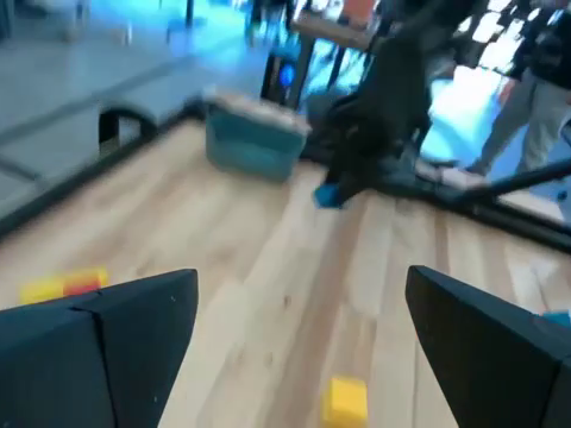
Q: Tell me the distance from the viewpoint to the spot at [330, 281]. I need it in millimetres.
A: 466
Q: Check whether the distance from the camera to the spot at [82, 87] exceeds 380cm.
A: no
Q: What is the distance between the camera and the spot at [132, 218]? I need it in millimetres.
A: 469
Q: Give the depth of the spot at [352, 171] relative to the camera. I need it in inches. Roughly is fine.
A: 16
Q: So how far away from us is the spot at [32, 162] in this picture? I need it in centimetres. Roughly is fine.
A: 185
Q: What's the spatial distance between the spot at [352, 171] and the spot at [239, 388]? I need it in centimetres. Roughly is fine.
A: 24
